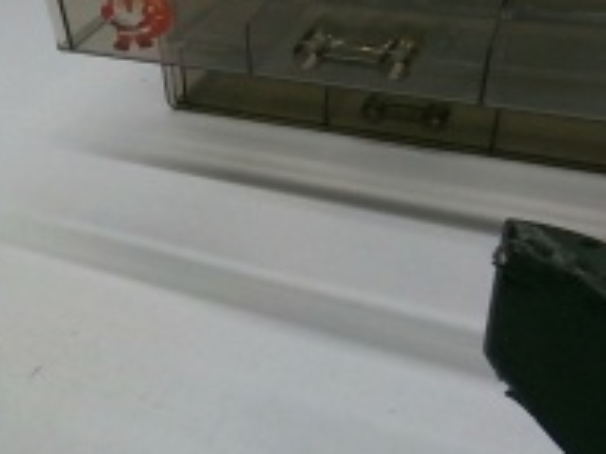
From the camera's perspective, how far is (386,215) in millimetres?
277

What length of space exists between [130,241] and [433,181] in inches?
4.99

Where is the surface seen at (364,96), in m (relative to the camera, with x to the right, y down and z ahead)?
(0.026, -0.058, 0.311)

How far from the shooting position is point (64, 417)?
0.195 metres

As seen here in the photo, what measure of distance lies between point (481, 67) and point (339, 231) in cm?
8.8

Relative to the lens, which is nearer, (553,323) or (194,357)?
(553,323)

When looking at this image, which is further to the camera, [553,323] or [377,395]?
[377,395]

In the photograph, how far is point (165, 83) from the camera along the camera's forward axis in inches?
13.59

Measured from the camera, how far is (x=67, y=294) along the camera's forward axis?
0.778ft

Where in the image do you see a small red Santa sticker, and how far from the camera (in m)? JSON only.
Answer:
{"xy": [137, 7], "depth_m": 0.228}

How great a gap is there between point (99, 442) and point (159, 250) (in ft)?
0.287

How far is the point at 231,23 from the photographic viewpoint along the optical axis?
0.220 metres

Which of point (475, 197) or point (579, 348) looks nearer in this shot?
point (579, 348)

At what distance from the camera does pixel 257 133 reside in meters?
0.329

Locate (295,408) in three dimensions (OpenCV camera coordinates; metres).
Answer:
(-0.003, 0.052, 0.202)

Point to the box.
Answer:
[478, 7]

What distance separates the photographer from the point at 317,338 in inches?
8.82

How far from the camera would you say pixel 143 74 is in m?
0.386

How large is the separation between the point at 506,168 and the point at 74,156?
191mm
